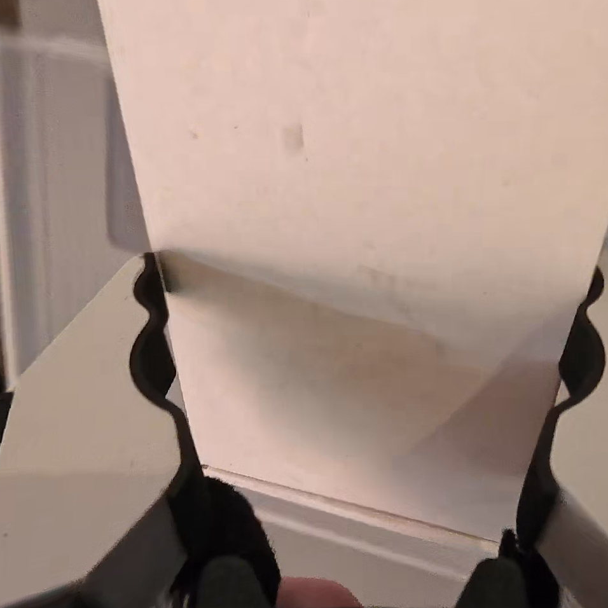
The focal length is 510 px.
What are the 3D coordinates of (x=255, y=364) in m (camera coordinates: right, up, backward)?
(-0.012, -0.016, -0.140)

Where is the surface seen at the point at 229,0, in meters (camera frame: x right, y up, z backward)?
(-0.014, 0.059, -0.101)

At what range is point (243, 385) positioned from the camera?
0.145 meters

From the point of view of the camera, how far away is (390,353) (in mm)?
124

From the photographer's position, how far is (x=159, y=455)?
0.252 ft

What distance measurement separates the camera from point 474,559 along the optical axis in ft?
1.109

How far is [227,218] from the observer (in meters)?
0.123

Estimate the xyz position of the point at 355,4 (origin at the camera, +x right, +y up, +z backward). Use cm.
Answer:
(1.0, 5.5, -9.3)

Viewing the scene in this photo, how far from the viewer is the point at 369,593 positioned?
0.397 metres

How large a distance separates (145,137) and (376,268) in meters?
0.061

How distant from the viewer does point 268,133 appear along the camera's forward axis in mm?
110

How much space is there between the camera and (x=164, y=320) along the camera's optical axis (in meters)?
0.128

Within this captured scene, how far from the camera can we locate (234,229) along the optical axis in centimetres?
12.3
